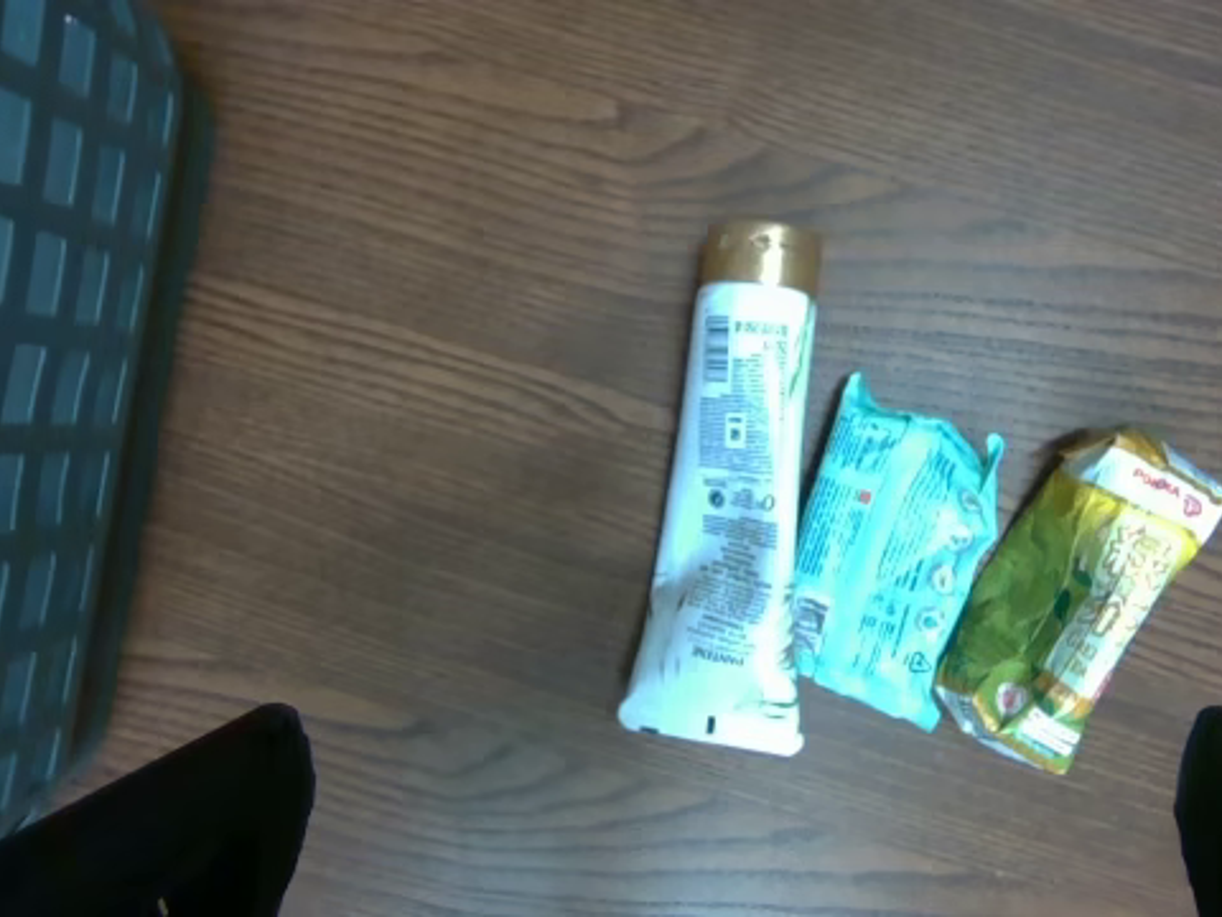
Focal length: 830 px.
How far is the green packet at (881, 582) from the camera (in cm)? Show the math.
Real span ≈ 12.0 cm
Edge pixels: (845, 695), (934, 421)
Span in the image = √((934 − 845)² + (695 − 421)²) = 288 px
Depth = focal length × real span ÷ span in the image = 830 × 12.0 ÷ 288 = 34.6 cm
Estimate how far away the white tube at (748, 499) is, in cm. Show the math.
Real span ≈ 20.9 cm
Edge pixels: (708, 740), (793, 230)
Span in the image = √((793 − 708)² + (740 − 230)²) = 517 px
Depth = focal length × real span ÷ span in the image = 830 × 20.9 ÷ 517 = 33.6 cm
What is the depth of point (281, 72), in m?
0.364
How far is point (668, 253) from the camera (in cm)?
36.5
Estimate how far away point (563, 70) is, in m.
0.364
